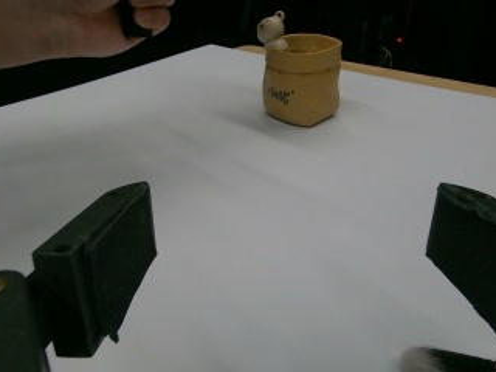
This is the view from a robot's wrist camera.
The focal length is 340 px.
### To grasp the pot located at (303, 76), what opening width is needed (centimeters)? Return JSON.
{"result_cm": 7.7}

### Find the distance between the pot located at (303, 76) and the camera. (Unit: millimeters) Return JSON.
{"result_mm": 325}

